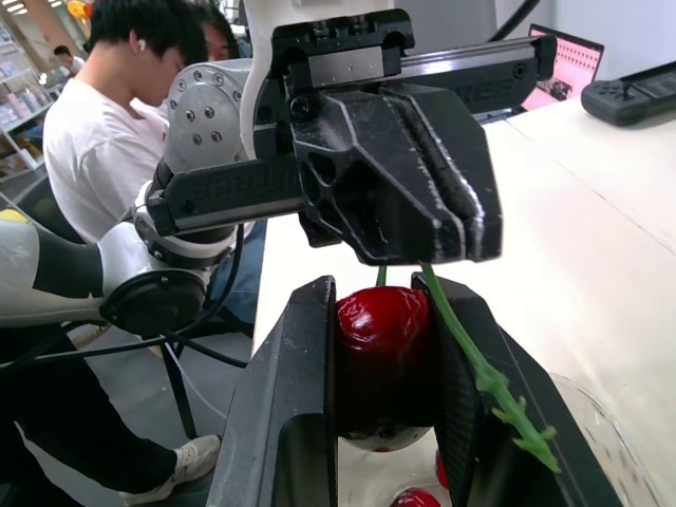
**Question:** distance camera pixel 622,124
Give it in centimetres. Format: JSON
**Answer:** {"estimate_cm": 52.0}

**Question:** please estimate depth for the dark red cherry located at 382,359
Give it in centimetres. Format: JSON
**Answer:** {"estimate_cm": 7.3}

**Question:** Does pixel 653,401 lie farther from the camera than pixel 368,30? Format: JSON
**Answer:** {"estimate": true}

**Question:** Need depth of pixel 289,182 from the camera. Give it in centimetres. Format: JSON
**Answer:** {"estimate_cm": 12.1}

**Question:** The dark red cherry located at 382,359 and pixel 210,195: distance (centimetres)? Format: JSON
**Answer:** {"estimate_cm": 7.5}

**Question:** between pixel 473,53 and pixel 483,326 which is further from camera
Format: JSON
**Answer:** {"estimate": "pixel 473,53"}

